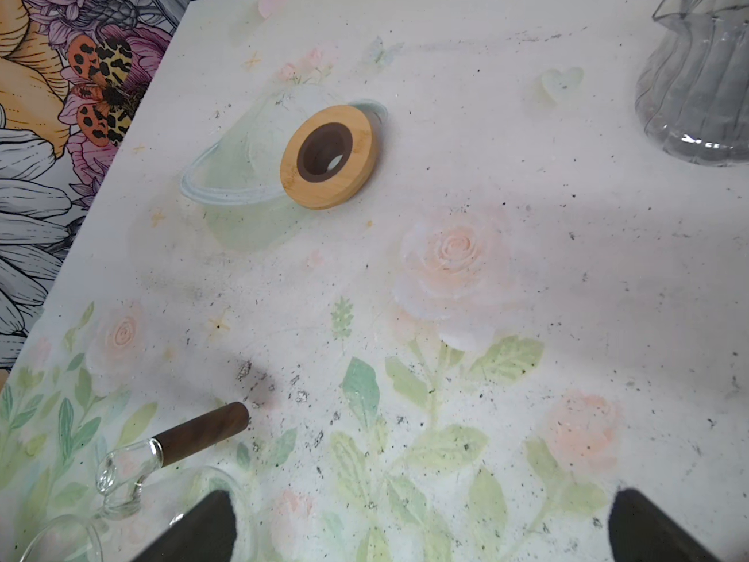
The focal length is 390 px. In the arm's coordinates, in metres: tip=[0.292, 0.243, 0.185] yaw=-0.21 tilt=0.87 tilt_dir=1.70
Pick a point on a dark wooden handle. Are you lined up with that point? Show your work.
Dark wooden handle: at (212, 427)
Where the gripper would land if lowered straight down: (519, 464)
Error right in the image: about -0.209 m
Error up in the image: about 0.024 m
Image right, in the arm's axes = (cos(yaw), sin(yaw)) = (cos(-0.21), sin(-0.21)) = (0.978, -0.208)
Image up, in the arm's axes = (-sin(yaw), cos(yaw)) = (0.208, 0.978)
Move = error right * image right + error up * image up = -0.209 * (0.978, -0.208) + 0.024 * (0.208, 0.978) = (-0.199, 0.067) m
Goal = tip + move = (0.292, 0.243) + (-0.199, 0.067) = (0.093, 0.310) m
Length of the move = sqrt((-0.199)^2 + 0.067^2) = 0.210 m
Lined up (within 0.02 m)? 0.210 >= 0.02, so no
